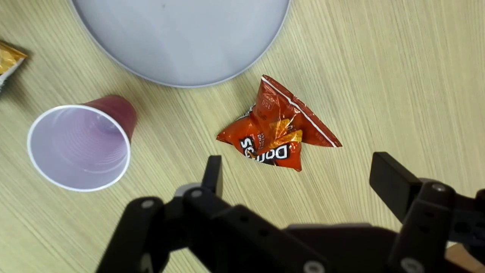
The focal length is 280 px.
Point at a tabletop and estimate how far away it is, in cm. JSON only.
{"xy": [379, 76], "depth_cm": 41.4}
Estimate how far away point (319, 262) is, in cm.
7.1
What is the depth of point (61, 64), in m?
0.346
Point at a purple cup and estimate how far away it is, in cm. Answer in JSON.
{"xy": [80, 148], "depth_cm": 30.7}
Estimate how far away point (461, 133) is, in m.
0.474
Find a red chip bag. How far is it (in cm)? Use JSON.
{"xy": [279, 132], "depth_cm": 32.1}
